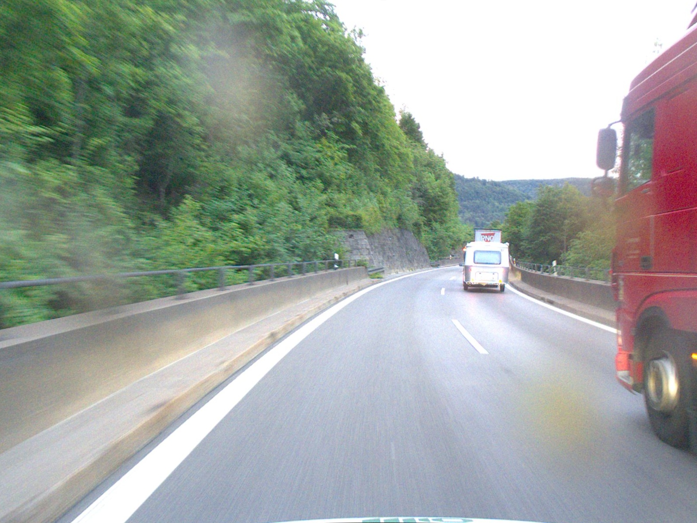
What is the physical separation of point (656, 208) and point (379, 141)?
5228 cm

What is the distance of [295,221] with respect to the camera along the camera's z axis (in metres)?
38.1

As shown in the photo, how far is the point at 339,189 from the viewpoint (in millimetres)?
52156

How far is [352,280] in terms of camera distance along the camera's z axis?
3388cm

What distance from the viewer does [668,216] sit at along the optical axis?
6002 millimetres

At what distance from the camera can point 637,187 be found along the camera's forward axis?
6288 millimetres

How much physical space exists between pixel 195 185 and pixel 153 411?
1378 inches

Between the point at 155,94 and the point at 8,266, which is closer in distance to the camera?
the point at 8,266

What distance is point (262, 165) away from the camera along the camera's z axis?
43.4m

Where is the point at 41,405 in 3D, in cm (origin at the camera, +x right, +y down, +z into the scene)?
(-230, 103, 539)

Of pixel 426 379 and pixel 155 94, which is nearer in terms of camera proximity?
pixel 426 379

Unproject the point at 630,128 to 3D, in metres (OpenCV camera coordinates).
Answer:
(2.48, -1.12, 6.08)

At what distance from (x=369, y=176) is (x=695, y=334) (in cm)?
5654

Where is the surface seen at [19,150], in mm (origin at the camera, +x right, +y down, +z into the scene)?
(-9663, -3107, 21153)

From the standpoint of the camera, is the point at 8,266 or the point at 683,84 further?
the point at 8,266

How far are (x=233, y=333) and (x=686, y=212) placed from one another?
26.9ft

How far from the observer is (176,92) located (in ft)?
90.7

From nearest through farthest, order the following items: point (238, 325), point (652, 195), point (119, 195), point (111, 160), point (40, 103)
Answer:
point (652, 195) < point (238, 325) < point (40, 103) < point (111, 160) < point (119, 195)

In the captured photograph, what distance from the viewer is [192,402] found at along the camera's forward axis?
7024 mm

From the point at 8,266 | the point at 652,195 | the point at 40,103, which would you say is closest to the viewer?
the point at 652,195

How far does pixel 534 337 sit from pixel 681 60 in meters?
8.93

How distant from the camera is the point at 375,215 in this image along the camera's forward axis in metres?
51.6

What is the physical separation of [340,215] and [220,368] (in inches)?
1532
